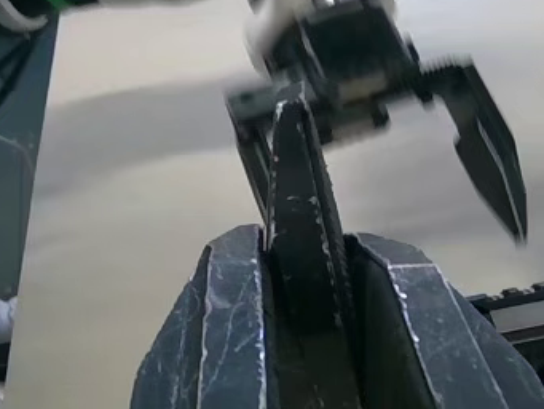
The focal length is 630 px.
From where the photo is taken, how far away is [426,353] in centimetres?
6.7

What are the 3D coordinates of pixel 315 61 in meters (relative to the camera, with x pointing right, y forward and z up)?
(0.016, 0.227, 0.052)

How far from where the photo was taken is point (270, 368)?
6.5cm

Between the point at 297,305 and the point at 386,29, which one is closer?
the point at 297,305

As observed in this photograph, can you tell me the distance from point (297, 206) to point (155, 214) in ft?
0.819

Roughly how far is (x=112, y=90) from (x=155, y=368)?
357 mm

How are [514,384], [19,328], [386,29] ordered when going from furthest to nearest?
1. [19,328]
2. [386,29]
3. [514,384]

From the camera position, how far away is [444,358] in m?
0.066

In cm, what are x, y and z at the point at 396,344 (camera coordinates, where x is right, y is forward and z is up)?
(1.4, 7.1, -1.6)

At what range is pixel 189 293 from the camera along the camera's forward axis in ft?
0.249

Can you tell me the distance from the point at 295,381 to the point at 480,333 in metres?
0.029

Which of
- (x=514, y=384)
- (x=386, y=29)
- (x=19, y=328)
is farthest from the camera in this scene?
(x=19, y=328)

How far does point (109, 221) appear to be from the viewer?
0.326m

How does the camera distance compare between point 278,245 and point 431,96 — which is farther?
point 431,96

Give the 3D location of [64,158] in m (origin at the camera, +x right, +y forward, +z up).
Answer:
(-0.120, 0.364, 0.027)

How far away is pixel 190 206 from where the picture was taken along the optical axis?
1.062ft

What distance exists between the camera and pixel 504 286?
25.6cm

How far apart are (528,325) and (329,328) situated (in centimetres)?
11.5

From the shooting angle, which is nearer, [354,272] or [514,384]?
[514,384]

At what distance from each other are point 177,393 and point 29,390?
232mm

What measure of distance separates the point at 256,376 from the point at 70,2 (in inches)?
10.96

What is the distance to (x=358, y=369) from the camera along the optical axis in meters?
0.088

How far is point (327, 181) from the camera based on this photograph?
0.284 ft
